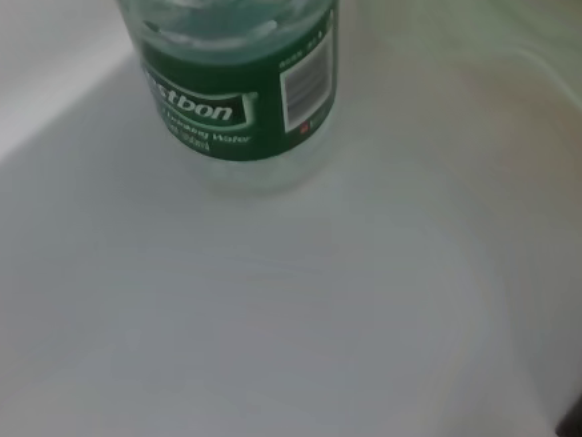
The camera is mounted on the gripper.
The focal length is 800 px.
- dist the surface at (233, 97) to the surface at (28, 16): 13 centimeters
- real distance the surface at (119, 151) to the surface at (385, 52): 10 centimeters
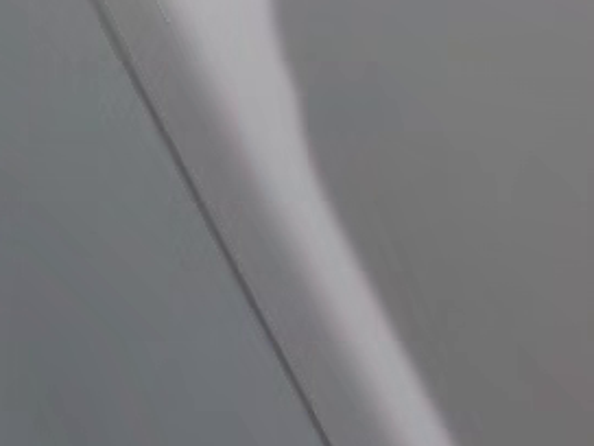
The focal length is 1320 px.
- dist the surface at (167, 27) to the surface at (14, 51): 11 centimeters
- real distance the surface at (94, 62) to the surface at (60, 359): 19 centimeters
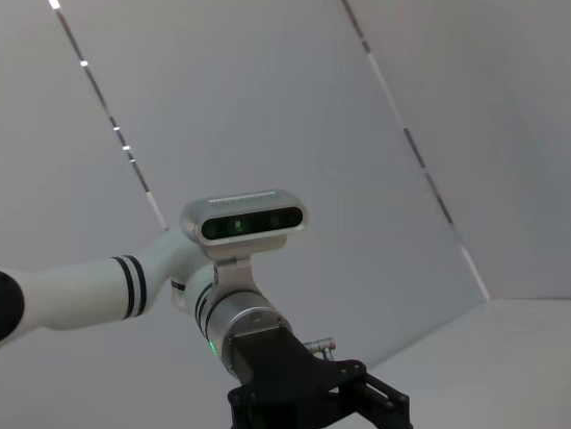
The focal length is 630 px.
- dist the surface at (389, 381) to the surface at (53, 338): 46 centimeters
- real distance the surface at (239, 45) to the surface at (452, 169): 37 centimeters
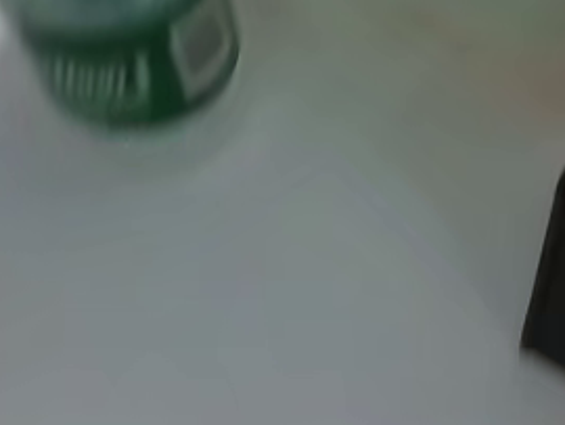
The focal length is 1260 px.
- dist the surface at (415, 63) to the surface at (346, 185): 5 centimeters
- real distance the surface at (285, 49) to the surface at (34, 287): 11 centimeters
